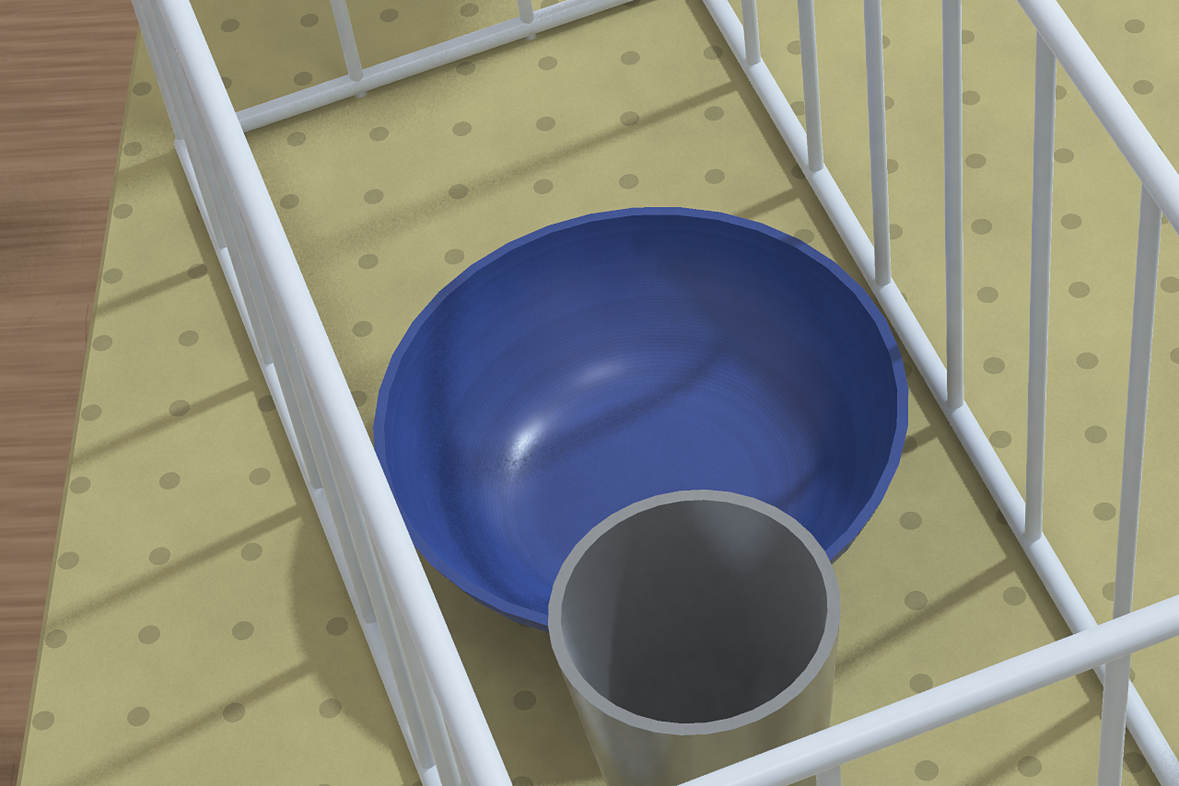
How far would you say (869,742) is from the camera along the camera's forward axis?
51.9 centimetres

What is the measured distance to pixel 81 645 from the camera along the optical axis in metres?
0.805

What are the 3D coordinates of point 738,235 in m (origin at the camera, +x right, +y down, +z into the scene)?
(0.043, -0.045, 0.818)

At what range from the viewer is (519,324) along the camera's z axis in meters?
0.828

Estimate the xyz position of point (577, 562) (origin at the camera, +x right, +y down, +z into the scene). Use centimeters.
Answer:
(-0.3, 4.0, 66.8)

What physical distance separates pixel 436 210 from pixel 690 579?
9.16 inches

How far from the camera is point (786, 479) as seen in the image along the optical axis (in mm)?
808

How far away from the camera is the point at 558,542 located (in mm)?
804

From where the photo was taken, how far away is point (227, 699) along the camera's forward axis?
2.587ft

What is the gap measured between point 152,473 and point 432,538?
4.28 inches

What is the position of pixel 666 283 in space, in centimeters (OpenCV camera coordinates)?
(2.2, -3.2, 83.2)

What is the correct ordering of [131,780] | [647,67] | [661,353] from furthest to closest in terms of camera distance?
[647,67] > [661,353] > [131,780]

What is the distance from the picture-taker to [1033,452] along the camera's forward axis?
75.1 centimetres

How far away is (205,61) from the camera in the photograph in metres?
0.644

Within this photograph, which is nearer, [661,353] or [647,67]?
[661,353]

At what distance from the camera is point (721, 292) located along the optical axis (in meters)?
0.828

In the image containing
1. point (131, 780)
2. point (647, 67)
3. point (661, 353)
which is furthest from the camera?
point (647, 67)

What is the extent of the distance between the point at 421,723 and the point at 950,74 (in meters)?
0.214

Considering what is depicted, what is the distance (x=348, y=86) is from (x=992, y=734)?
1.019 feet

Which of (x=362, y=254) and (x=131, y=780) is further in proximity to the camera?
(x=362, y=254)

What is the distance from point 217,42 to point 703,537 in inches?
13.35

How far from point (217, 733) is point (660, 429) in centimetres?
15.4

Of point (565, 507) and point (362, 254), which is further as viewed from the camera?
point (362, 254)
